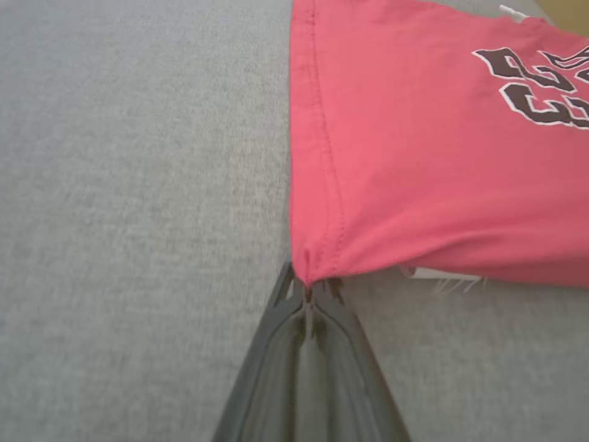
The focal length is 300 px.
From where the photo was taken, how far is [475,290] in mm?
115

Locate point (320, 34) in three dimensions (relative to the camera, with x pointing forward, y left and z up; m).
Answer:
(0.221, -0.019, 0.136)

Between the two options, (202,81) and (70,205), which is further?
(202,81)

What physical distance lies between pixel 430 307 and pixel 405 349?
1.9cm

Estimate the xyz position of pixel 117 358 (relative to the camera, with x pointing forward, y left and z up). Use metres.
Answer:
(0.094, 0.056, -0.044)

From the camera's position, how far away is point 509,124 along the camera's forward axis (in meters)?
0.171

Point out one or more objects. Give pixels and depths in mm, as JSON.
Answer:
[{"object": "garment", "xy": [437, 185], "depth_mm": 135}]

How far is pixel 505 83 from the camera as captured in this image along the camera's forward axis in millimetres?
198

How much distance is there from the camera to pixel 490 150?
0.155 metres

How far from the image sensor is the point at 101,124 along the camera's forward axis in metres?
0.150

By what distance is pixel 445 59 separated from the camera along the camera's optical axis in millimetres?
211

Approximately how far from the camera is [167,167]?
136 mm

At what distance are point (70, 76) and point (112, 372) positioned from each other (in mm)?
169

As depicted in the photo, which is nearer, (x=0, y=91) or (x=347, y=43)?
(x=0, y=91)

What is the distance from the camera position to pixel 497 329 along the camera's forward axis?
0.352 feet

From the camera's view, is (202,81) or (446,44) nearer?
(202,81)

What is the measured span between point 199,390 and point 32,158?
0.126 meters

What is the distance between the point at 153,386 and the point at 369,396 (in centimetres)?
7.0
